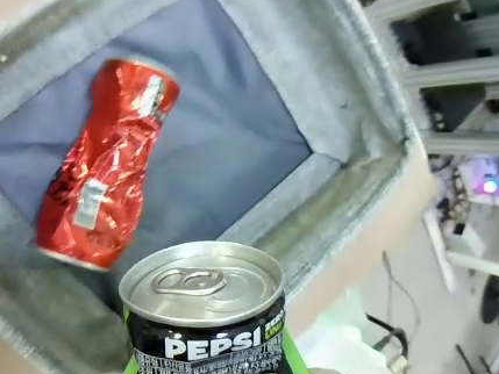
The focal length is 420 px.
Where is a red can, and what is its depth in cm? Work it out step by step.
Location: (102, 163)
Endpoints: (71, 262), (144, 63)
Apparent size = √((144 − 71)² + (262 − 63)²) = 212 px
Physical size ≈ 12.0 cm
Distance = focal length × physical size ÷ apparent size = 420 × 12.0 ÷ 212 = 23.8 cm
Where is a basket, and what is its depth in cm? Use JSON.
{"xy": [303, 33], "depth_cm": 29.2}
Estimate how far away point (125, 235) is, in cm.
24.7
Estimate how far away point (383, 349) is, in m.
0.545
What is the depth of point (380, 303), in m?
1.574
